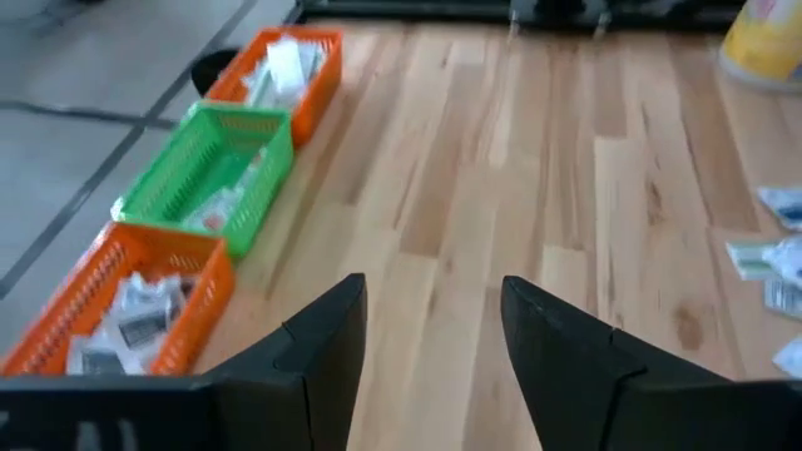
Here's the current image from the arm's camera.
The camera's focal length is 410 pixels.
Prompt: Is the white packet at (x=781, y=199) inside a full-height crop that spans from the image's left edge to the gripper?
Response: no

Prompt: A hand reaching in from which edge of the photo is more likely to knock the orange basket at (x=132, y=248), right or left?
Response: left

